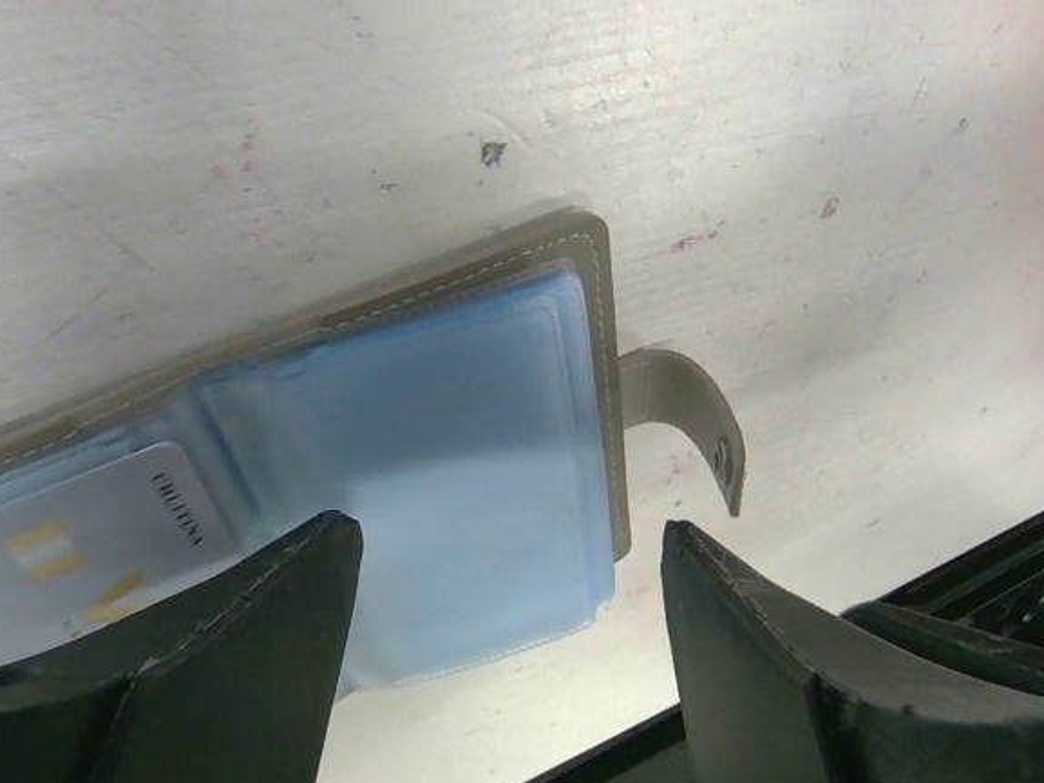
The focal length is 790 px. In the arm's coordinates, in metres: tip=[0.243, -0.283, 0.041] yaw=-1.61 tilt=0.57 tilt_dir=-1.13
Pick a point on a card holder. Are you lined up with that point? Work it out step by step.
Card holder: at (422, 407)
Where the gripper would land: (466, 481)
Gap right in the image ~ -0.008 m
Gap up in the image ~ 0.021 m
Image right, in the arm's axes = (cos(yaw), sin(yaw)) = (cos(-1.61), sin(-1.61)) = (-0.039, -0.999)
Image up, in the arm's axes = (-sin(yaw), cos(yaw)) = (0.999, -0.039)
Move = gap right * image right + gap up * image up = -0.008 * (-0.039, -0.999) + 0.021 * (0.999, -0.039) = (0.021, 0.007) m
Target = tip + move = (0.243, -0.283) + (0.021, 0.007) = (0.264, -0.276) m
Distance to move = sqrt(0.021**2 + 0.007**2) = 0.022 m
Lined up (within 0.02 m)? 0.022 >= 0.02, so no
